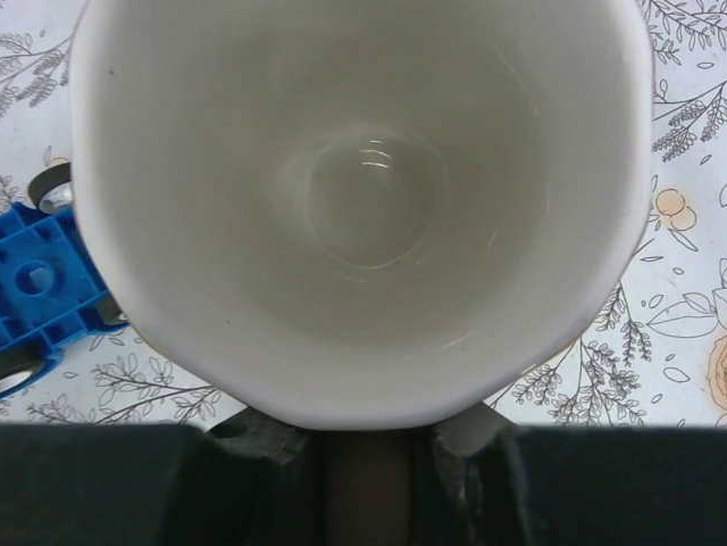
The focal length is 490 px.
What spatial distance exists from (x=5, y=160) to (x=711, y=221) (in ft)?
0.932

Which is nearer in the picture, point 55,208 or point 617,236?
point 617,236

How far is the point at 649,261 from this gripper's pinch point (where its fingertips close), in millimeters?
115

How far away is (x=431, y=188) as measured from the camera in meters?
0.127

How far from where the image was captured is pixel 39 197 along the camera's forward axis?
174 mm

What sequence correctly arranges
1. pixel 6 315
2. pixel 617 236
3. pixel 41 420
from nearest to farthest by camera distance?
1. pixel 617 236
2. pixel 6 315
3. pixel 41 420

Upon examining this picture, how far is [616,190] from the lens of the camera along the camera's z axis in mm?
77

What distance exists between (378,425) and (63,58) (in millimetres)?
216

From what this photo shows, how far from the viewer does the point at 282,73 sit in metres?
0.108

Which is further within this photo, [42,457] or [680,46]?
[680,46]

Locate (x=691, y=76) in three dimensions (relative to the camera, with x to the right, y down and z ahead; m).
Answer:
(0.126, -0.075, 0.185)

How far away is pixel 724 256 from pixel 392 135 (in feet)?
0.468

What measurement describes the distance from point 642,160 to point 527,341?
0.109ft

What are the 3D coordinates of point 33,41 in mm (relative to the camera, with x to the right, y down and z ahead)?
(-139, -97, 208)

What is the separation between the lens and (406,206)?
0.130 m

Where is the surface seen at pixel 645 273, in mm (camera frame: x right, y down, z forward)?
(107, 0, 183)

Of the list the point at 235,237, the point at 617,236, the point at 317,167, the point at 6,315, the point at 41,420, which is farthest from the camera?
the point at 41,420

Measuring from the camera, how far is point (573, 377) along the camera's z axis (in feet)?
0.603

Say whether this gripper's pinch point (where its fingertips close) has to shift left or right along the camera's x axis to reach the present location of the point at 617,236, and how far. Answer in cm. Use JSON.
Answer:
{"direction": "right", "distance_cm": 3.7}

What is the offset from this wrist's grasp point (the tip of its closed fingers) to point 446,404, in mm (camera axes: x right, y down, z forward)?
(11, 0, -75)

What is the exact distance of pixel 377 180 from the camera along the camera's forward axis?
13.0 centimetres

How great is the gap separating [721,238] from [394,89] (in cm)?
14.7

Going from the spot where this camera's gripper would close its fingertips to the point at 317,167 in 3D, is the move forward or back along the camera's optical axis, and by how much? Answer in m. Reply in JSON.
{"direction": "back", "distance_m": 0.020}

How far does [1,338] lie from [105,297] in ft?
0.119

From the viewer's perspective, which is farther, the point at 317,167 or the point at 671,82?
the point at 671,82

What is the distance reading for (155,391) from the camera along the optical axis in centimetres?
19.7

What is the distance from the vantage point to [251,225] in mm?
110
